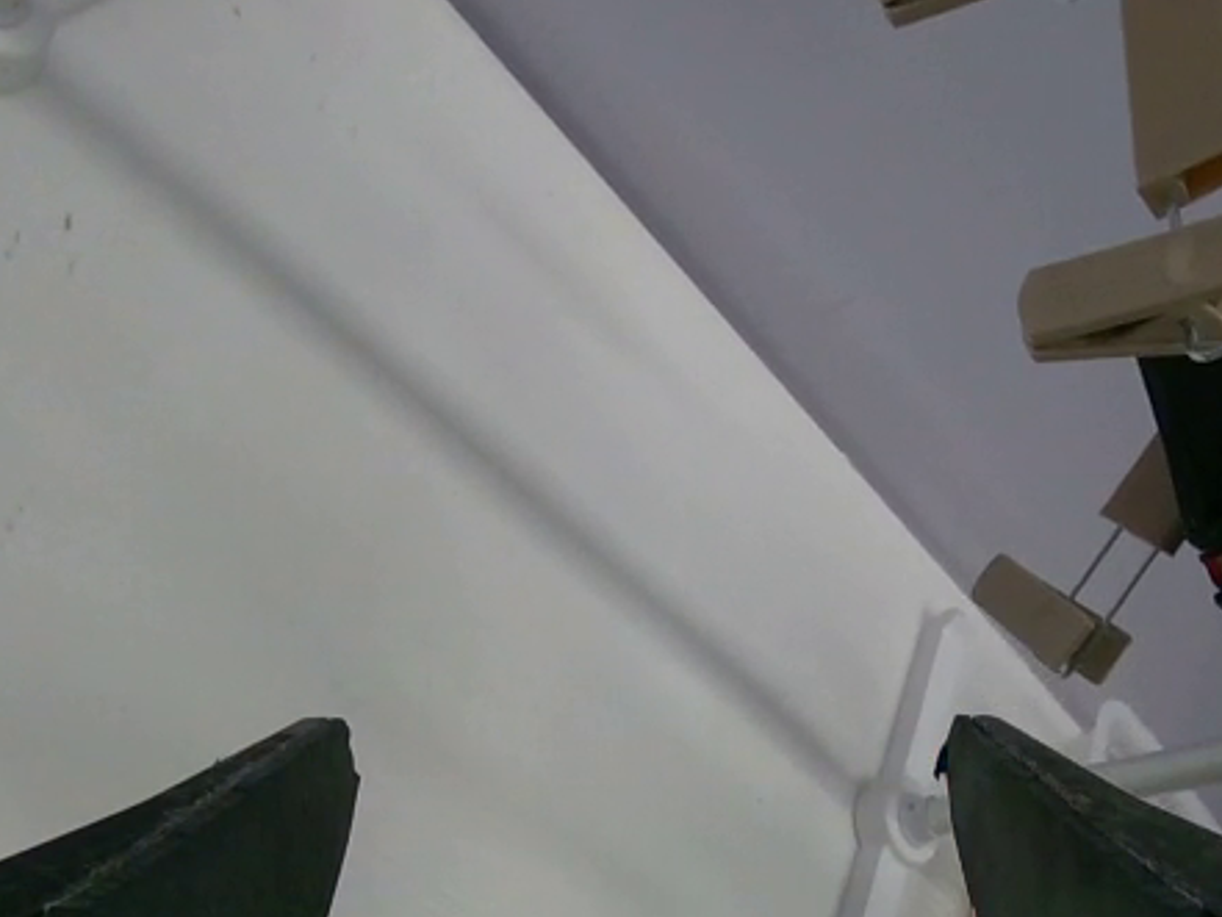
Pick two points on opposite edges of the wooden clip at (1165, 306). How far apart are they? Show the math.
Physical span ≈ 2.5 cm
Edges: (1146, 239), (1179, 351)
Span in pixels = √((1179 − 1146)² + (351 − 239)²) = 117 px
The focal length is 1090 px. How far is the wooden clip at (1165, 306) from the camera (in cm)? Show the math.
Distance from the camera = focal length × physical span ÷ span in pixels = 1090 × 2.5 ÷ 117 = 23.3 cm
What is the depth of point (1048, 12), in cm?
54.0
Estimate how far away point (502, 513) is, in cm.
55.6
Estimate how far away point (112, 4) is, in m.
0.469
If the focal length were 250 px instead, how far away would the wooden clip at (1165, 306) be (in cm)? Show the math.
Distance from the camera = focal length × physical span ÷ span in pixels = 250 × 2.5 ÷ 117 = 5.3 cm
